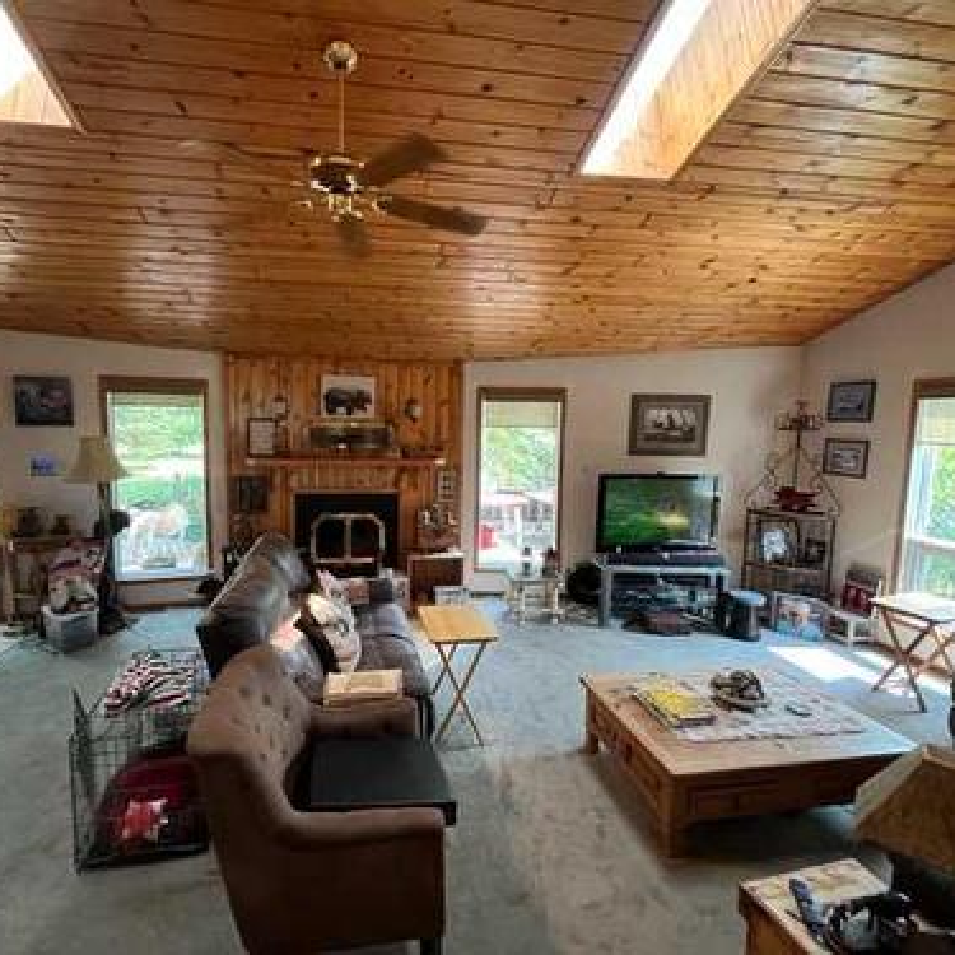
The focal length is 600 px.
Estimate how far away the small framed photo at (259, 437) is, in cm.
547.3
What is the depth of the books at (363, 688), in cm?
266.4
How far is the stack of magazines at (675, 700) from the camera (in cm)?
282.9
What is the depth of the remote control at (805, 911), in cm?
156.6
